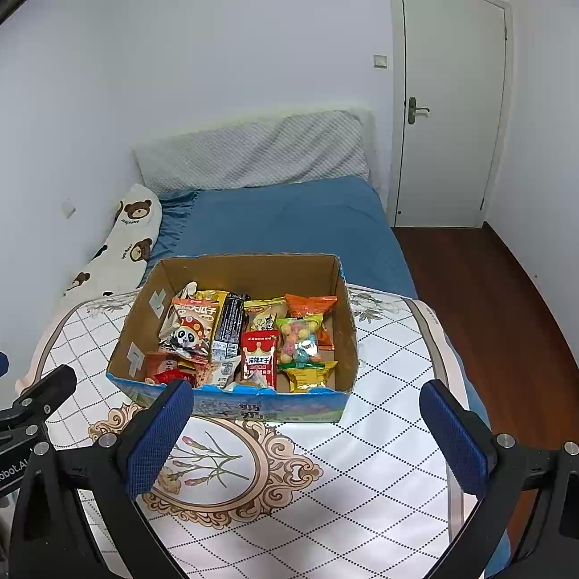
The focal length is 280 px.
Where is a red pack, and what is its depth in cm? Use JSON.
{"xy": [259, 356], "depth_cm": 39.9}
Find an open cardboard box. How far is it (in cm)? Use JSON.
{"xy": [137, 320], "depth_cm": 38.6}
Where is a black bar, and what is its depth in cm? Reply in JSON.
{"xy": [228, 327], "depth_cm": 44.0}
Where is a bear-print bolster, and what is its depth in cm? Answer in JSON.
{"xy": [124, 241], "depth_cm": 116.0}
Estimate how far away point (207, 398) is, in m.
0.304
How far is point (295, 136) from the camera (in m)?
1.392
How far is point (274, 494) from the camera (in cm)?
30.6
